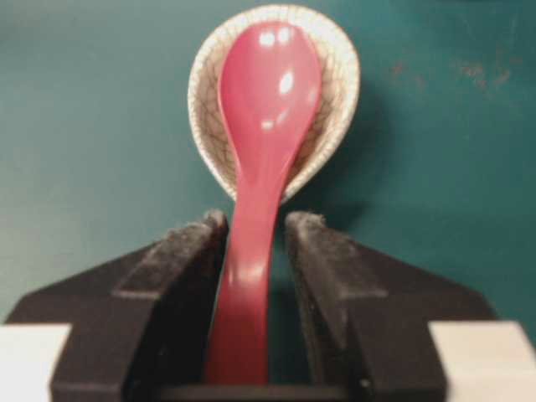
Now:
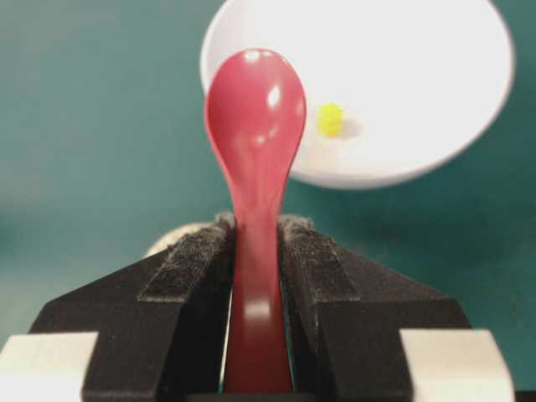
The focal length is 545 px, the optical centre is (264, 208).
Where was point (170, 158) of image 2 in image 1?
out of view
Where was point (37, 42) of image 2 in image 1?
out of view
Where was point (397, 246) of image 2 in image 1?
[531, 67]
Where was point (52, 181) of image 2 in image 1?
out of view
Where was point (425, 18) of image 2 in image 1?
out of view
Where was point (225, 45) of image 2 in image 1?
out of view
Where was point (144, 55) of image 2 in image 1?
out of view
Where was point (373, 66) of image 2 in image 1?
out of view
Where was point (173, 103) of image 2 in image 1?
out of view
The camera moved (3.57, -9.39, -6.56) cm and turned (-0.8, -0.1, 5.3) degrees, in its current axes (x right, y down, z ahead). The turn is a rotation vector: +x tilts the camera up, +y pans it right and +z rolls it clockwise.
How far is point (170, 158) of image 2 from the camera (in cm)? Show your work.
Same point in image 1: out of view, so can't triangulate
Depth ≈ 33.9 cm
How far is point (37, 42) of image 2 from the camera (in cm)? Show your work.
Same point in image 1: out of view, so can't triangulate
Depth ≈ 40.5 cm
